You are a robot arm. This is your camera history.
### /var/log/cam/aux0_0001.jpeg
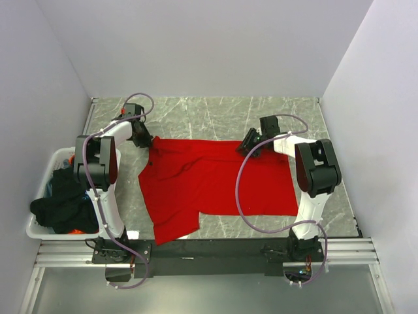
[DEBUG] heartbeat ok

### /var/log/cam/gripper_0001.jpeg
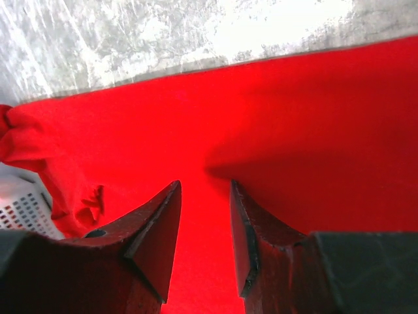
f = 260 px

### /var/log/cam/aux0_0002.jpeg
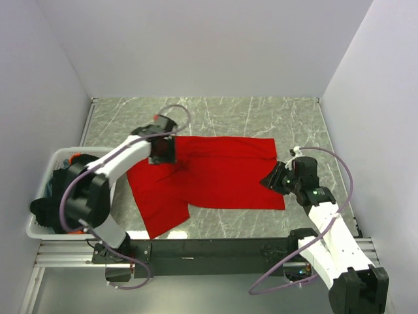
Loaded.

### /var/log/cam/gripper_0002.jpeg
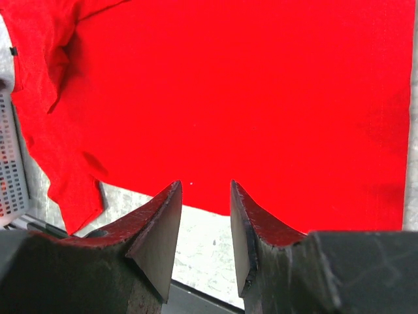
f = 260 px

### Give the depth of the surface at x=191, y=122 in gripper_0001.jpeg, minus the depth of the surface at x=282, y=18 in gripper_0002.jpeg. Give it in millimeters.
-52 millimeters

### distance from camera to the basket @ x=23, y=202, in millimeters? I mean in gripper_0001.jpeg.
approximately 495 millimeters

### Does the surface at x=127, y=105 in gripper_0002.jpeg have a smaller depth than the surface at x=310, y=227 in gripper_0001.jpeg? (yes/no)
no

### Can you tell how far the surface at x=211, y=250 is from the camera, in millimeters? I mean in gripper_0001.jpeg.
approximately 195 millimeters

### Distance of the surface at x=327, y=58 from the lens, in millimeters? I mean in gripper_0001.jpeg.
approximately 90 millimeters

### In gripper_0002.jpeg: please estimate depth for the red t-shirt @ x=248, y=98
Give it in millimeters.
approximately 230 millimeters

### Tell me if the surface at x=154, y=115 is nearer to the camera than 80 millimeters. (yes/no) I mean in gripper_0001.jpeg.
no

